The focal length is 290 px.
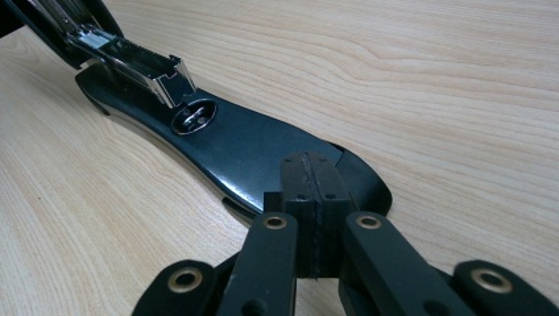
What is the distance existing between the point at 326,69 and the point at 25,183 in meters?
0.202

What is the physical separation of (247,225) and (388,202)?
0.061 metres

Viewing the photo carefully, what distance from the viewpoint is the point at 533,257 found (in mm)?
98

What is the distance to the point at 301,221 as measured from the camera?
0.076 m

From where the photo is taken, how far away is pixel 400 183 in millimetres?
126

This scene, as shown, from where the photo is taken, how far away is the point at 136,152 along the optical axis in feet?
0.572

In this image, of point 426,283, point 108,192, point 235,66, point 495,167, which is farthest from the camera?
point 235,66

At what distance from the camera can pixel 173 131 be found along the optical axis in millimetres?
153

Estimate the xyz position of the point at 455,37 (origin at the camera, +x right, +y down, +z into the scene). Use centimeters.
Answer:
(11.3, -7.7, 18.1)

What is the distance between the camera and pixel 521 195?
112 millimetres

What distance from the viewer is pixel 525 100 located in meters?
0.140

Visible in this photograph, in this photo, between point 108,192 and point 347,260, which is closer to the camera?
point 347,260

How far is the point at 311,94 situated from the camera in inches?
6.91

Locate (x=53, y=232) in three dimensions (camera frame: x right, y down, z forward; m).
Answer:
(-0.117, 0.039, 0.148)

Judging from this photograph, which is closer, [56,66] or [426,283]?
[426,283]

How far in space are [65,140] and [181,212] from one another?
0.401ft

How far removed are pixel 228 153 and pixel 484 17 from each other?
191 mm

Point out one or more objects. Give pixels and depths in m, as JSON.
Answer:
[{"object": "metal staple channel", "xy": [132, 62], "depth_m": 0.154}]
